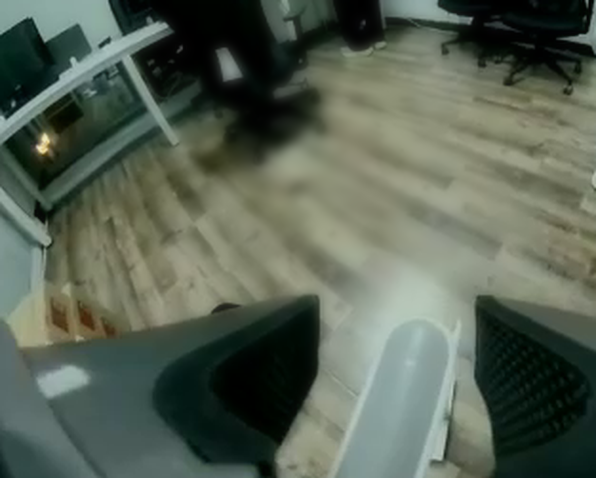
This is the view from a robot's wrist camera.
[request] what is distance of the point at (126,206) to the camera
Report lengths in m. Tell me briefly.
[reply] Depth: 1.85 m.
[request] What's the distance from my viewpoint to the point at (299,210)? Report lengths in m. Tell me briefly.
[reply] It's about 1.32 m away.
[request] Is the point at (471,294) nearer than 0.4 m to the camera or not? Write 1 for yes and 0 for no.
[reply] 0
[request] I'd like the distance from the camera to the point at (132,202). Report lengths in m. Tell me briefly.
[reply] Around 1.85 m.
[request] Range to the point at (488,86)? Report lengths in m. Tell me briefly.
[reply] 1.37 m, roughly.
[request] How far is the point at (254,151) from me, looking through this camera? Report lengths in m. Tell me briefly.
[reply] The camera is 1.64 m from the point at (254,151).
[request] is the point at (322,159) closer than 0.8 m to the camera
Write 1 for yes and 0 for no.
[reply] 0
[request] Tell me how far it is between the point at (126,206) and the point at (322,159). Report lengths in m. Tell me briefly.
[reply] 1.30 m
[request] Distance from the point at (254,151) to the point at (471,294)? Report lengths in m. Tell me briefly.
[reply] Best guess: 1.33 m.
